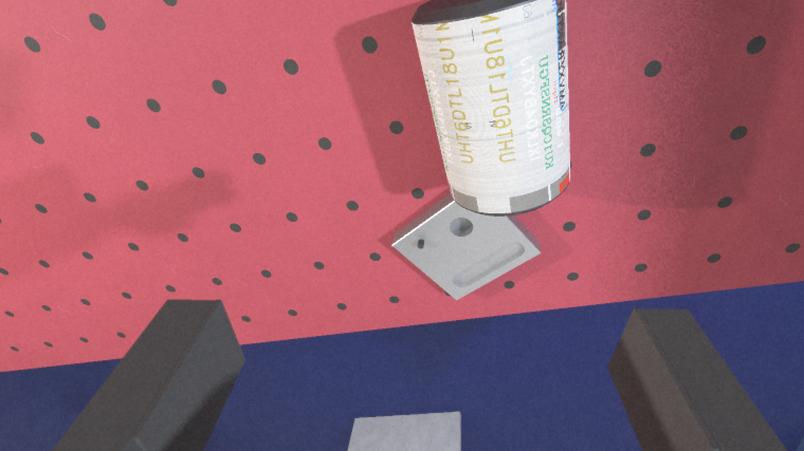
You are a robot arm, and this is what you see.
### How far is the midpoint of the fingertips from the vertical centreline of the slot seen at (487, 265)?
0.149 m

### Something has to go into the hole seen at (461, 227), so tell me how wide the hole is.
0.018 m

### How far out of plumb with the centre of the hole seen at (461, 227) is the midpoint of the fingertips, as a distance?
0.108 m

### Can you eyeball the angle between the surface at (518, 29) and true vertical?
71 deg

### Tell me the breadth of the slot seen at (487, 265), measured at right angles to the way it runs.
0.017 m

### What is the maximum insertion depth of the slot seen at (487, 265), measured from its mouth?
0.004 m

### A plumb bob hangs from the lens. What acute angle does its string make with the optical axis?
37 deg

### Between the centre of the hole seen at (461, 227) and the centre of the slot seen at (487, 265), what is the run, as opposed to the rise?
0.044 m

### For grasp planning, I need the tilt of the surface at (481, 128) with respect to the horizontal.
16 deg

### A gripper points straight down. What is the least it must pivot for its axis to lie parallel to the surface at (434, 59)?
42 deg

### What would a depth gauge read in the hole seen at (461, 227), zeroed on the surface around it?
0.011 m

